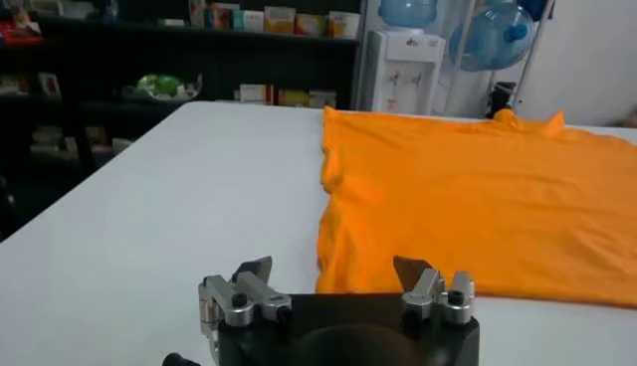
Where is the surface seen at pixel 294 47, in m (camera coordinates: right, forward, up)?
(-0.147, 1.744, 0.741)

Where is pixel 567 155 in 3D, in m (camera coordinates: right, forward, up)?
(0.384, 0.505, 0.047)

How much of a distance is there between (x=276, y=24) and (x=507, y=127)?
136.1cm

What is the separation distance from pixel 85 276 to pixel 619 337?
1.241 feet

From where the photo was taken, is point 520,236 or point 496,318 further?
point 520,236

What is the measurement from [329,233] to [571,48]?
7.352 ft

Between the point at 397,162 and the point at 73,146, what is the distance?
6.905ft

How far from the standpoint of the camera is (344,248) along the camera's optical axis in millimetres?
277

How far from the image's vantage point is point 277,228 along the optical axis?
304 millimetres

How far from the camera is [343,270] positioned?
0.257 meters

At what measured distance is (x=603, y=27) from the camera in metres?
1.782

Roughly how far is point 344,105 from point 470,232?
64.86 inches

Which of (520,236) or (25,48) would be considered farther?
(25,48)

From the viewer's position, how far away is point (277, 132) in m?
0.517

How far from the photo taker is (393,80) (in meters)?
1.523

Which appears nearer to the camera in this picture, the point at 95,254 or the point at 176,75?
the point at 95,254

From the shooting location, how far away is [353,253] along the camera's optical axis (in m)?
0.270

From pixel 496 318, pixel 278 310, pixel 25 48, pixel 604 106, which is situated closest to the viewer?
pixel 278 310

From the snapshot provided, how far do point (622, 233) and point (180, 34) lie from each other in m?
1.928

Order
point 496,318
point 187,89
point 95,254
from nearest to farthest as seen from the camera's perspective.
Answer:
point 496,318 → point 95,254 → point 187,89

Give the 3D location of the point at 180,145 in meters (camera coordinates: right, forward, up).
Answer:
(-0.195, 0.451, 0.056)

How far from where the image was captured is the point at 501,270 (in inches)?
10.57

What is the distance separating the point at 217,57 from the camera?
1766 mm
